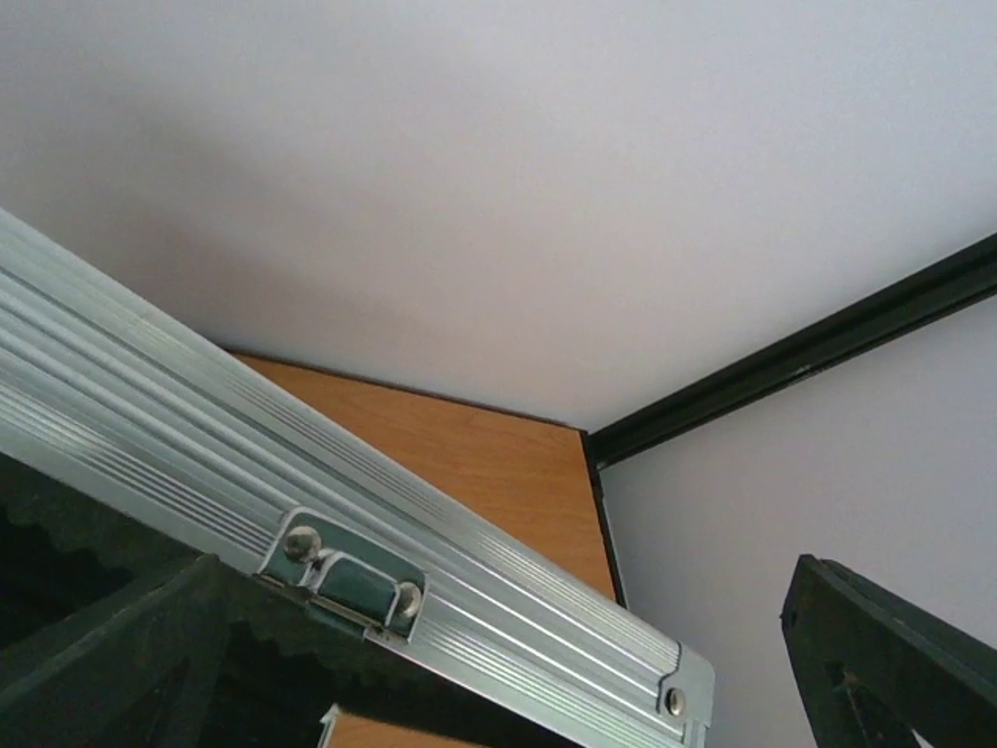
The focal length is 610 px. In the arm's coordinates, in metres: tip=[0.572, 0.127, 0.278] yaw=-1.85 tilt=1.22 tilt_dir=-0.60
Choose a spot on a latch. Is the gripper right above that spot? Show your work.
Latch: at (359, 585)
Where the gripper would land: (427, 617)
Offset right in the picture ≈ -0.014 m
Offset up in the picture ≈ 0.003 m
Picture right, in the arm's axes = (cos(yaw), sin(yaw)) = (cos(-1.85), sin(-1.85)) = (-0.276, -0.961)
Picture up, in the arm's axes = (-sin(yaw), cos(yaw)) = (0.961, -0.276)
Move = offset right * picture right + offset up * picture up = -0.014 * (-0.276, -0.961) + 0.003 * (0.961, -0.276) = (0.007, 0.013) m
Target = tip + move = (0.572, 0.127) + (0.007, 0.013) = (0.579, 0.140) m
Distance to move = sqrt(0.007^2 + 0.013^2) = 0.015 m
Lined up (within 0.02 m)? 0.015 < 0.02, so yes
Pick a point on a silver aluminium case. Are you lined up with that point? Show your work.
Silver aluminium case: at (122, 404)
Where the gripper would land: (427, 617)
Offset right in the picture ≈ -0.058 m
Offset up in the picture ≈ 0.023 m
Picture right, in the arm's axes = (cos(yaw), sin(yaw)) = (cos(-1.85), sin(-1.85)) = (-0.276, -0.961)
Picture up, in the arm's axes = (-sin(yaw), cos(yaw)) = (0.961, -0.276)
Move = offset right * picture right + offset up * picture up = -0.058 * (-0.276, -0.961) + 0.023 * (0.961, -0.276) = (0.038, 0.049) m
Target = tip + move = (0.572, 0.127) + (0.038, 0.049) = (0.610, 0.176) m
Distance to move = sqrt(0.038^2 + 0.049^2) = 0.062 m
Lined up (within 0.02 m)? 0.062 >= 0.02, so no
